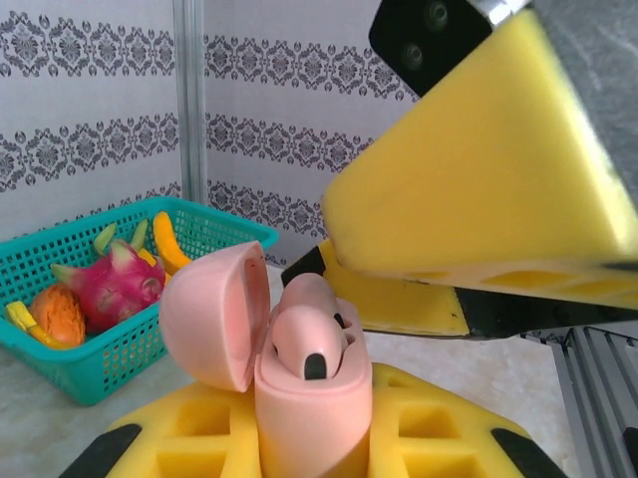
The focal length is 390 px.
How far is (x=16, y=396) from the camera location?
1.355ft

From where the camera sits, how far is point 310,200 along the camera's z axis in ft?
2.401

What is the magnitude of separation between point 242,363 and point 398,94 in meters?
0.609

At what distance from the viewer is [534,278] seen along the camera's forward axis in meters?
0.059

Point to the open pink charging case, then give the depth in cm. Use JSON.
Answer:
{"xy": [311, 408], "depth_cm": 5.7}

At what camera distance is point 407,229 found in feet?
0.187

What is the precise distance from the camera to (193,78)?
0.709 metres

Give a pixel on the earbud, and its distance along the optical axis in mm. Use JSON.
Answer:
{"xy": [304, 334], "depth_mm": 63}

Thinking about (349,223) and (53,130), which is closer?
(349,223)

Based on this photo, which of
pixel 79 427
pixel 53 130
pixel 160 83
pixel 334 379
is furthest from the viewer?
pixel 160 83

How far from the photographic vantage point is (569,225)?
44 mm

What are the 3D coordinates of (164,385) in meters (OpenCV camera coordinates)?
(-0.168, 0.164, 0.444)

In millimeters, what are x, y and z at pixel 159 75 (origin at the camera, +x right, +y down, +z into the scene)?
(-263, -289, 673)

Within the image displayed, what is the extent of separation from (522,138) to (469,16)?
9.8 centimetres

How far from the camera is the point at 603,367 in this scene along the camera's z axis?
1.755 ft

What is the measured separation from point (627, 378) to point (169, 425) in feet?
2.154

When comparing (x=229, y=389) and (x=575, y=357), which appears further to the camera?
(x=575, y=357)

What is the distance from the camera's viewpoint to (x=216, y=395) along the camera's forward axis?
70mm

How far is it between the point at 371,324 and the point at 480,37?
0.097 meters
